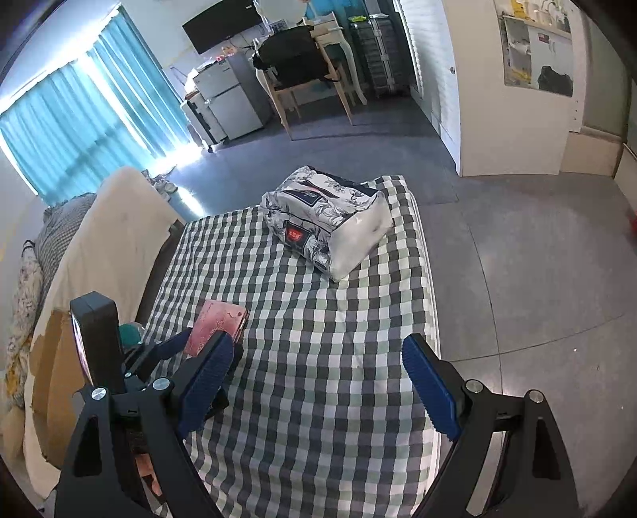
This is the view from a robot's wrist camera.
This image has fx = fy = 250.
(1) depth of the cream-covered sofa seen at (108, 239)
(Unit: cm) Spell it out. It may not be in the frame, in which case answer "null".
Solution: Eighty-nine centimetres
